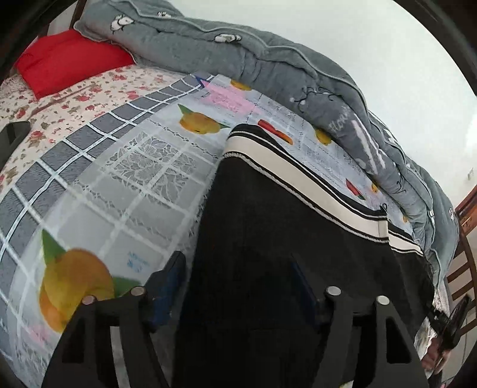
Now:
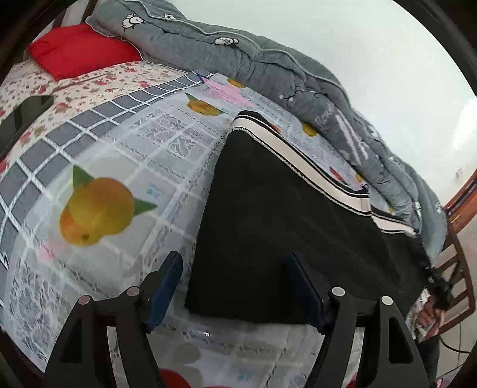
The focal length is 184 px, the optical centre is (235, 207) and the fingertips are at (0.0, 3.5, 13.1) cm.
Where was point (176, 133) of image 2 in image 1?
[163, 166]
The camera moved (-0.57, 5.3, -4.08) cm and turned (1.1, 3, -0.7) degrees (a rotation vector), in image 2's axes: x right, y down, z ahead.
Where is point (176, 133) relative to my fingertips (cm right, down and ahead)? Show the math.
Same point in image 1: (163, 166)
Lens distortion: too large to triangulate
Estimated depth ≈ 20.3 cm
Right of the camera ≈ -7.2 cm
Down from the camera ≈ -9.0 cm
Offset = (right, down, depth) - fingertips = (-7.2, -9.0, 20.3) - (0.0, 3.5, 13.1) = (-7.2, -12.5, 7.2) cm
Between the fingers? no
